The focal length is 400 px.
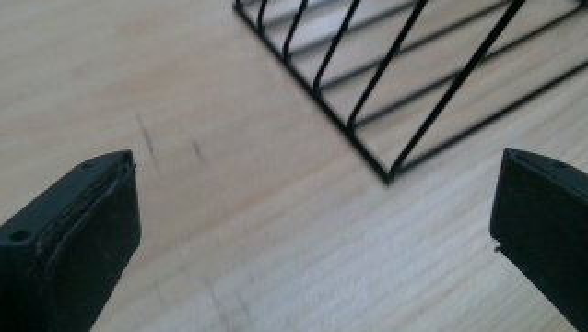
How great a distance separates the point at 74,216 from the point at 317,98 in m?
0.161

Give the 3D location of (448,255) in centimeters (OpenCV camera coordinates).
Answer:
(6.3, 3.6, 16.9)

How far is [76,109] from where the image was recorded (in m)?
0.214

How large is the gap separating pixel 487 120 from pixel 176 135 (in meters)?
0.159

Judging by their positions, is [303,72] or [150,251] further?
[303,72]

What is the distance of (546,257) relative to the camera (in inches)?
3.26

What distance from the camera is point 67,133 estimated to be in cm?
20.5

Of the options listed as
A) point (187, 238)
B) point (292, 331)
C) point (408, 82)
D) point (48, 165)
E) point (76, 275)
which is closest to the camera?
point (76, 275)

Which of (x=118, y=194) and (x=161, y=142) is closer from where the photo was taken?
(x=118, y=194)

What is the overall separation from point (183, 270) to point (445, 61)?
18.0cm

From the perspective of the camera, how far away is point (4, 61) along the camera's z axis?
0.237 meters

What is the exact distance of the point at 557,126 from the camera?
0.204 meters

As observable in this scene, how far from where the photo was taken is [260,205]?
18.2 centimetres

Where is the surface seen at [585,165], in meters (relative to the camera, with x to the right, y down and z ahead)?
(0.134, -0.001, 0.192)

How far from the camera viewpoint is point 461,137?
200 millimetres

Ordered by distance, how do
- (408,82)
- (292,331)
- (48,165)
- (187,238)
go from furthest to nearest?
1. (408,82)
2. (48,165)
3. (187,238)
4. (292,331)

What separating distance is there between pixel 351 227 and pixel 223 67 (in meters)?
0.120

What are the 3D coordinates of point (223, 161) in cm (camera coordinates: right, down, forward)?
(-3.5, -0.2, 19.5)

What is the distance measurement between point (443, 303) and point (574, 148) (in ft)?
0.343

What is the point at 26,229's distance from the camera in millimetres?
59

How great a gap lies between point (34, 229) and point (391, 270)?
136 mm

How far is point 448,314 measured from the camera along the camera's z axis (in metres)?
0.156

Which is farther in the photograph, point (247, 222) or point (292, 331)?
point (247, 222)
